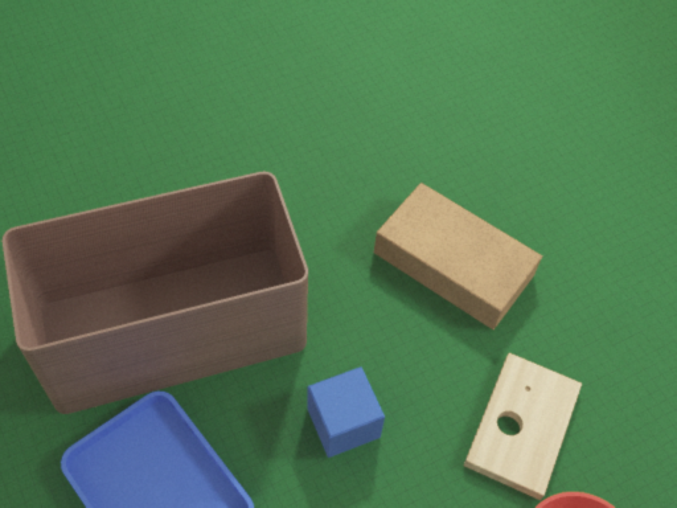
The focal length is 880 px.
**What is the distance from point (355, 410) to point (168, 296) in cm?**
16.3

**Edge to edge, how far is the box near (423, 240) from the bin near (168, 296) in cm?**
6.7

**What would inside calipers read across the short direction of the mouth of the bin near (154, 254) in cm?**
8.2

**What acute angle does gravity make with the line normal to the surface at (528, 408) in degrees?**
0

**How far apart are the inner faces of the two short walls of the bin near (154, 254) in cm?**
16.6

